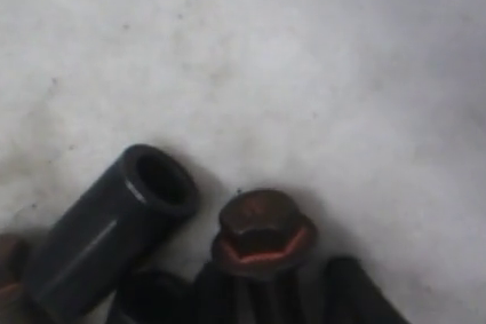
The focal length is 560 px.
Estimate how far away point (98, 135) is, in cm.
11.1
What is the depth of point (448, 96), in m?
0.101
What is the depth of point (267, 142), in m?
0.108
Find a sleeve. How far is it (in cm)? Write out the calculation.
Location: (116, 222)
Edges: (38, 304), (179, 163)
Size in pixels = √((179 − 38)² + (304 − 163)²) = 199 px
Physical size ≈ 3.8 cm
Distance = focal length × physical size / size in pixels = 560 × 3.8 / 199 = 10.7 cm
